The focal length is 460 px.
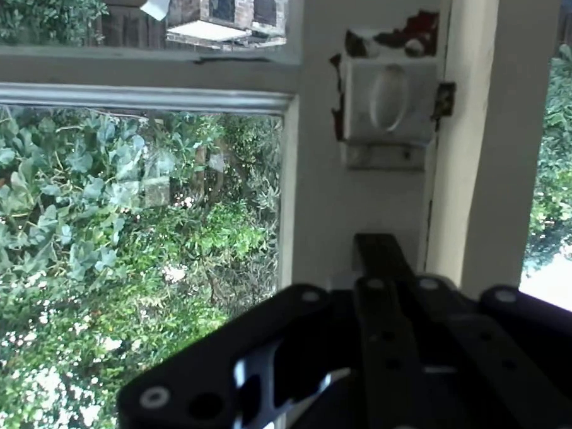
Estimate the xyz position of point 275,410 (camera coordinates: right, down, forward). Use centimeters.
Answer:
(-0.2, 4.7, 11.1)

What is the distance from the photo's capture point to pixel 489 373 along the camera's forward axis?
86 millimetres

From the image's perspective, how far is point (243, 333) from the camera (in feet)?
0.340

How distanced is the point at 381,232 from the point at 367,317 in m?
0.072

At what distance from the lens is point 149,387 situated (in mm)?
87

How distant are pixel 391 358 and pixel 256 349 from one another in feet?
0.093

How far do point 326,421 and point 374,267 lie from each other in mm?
63

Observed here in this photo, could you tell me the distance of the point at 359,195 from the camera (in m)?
0.172

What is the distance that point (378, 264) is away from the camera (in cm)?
14.1

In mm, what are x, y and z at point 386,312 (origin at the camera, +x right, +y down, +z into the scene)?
(24, 23, 109)

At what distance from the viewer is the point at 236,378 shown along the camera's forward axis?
0.093 metres

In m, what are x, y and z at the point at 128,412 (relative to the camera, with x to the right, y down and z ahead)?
(-0.027, 0.034, 0.080)

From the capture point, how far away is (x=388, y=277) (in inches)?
5.24

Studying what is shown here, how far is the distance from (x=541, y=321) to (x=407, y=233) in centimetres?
6.8

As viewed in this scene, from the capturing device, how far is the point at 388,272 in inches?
5.34

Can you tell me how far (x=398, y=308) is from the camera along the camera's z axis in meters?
0.112
